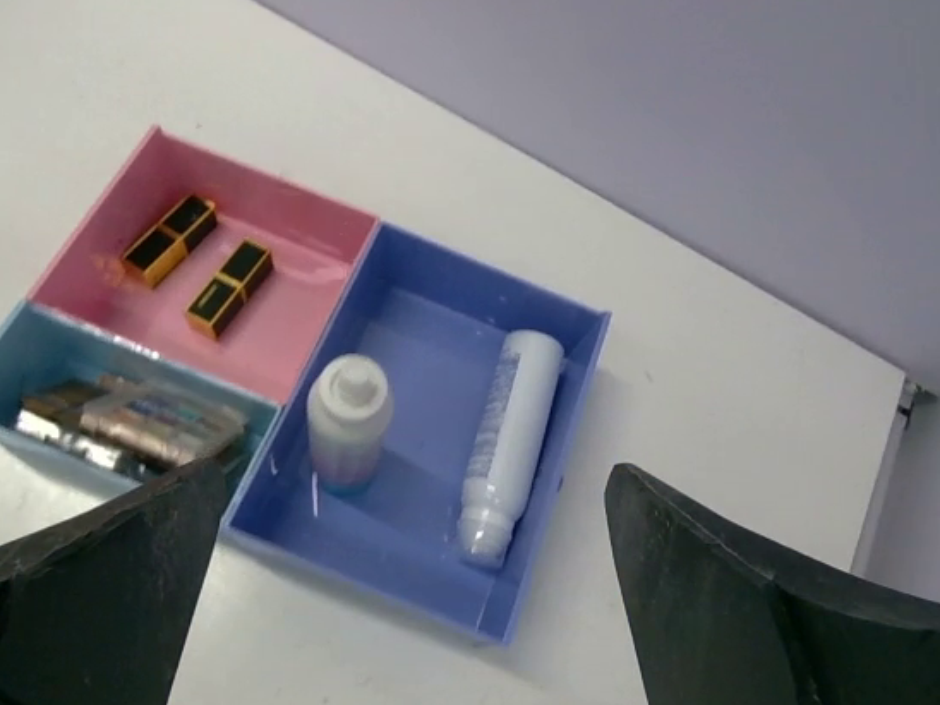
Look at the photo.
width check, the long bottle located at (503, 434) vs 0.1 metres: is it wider Nope
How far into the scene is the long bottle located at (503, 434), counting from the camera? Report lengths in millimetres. 433 millimetres
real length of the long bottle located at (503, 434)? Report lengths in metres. 0.160 metres
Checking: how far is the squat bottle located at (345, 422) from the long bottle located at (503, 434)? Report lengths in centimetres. 13.8 centimetres
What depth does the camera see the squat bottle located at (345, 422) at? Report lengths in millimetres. 326 millimetres
